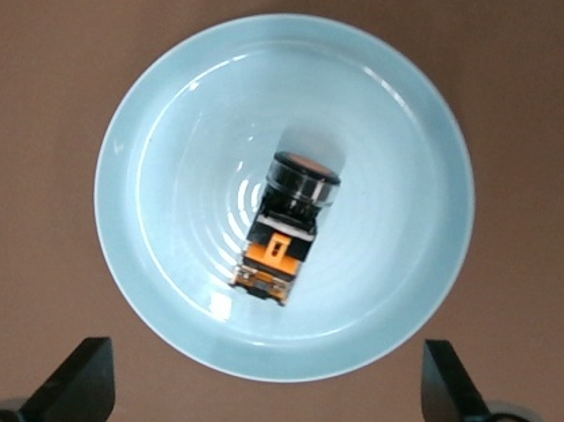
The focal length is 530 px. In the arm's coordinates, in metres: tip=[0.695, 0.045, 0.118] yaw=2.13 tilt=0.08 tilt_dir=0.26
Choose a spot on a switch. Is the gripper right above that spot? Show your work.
Switch: pixel (288, 225)
Spot straight below the gripper: (283, 277)
Gap right in the picture ≈ 0.004 m
Gap up in the picture ≈ 0.025 m
Picture right, in the arm's axes = (cos(yaw), sin(yaw)) = (cos(2.13), sin(2.13)) = (-0.531, 0.848)
Picture up, in the arm's axes = (-sin(yaw), cos(yaw)) = (-0.848, -0.531)
Move = gap right × picture right + gap up × picture up = 0.004 × (-0.531, 0.848) + 0.025 × (-0.848, -0.531) = (-0.023, -0.010) m
Target = tip + move = (0.695, 0.045) + (-0.023, -0.010) = (0.672, 0.035) m
Distance to move = √((-0.023)² + (-0.010)²) = 0.025 m
Lined up (within 0.02 m)? 0.025 ≥ 0.02, so no
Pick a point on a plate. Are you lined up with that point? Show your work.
Plate: pixel (177, 191)
Spot straight below the gripper: (283, 277)
Gap right in the picture ≈ -0.055 m
Gap up in the picture ≈ 0.035 m
Picture right, in the arm's axes = (cos(yaw), sin(yaw)) = (cos(2.13), sin(2.13)) = (-0.531, 0.848)
Picture up, in the arm's axes = (-sin(yaw), cos(yaw)) = (-0.848, -0.531)
Move = gap right × picture right + gap up × picture up = -0.055 × (-0.531, 0.848) + 0.035 × (-0.848, -0.531) = (0.000, -0.065) m
Target = tip + move = (0.695, 0.045) + (0.000, -0.065) = (0.695, -0.020) m
Distance to move = √(0.000² + (-0.065)²) = 0.065 m
Lined up (within 0.02 m)? 0.065 ≥ 0.02, so no
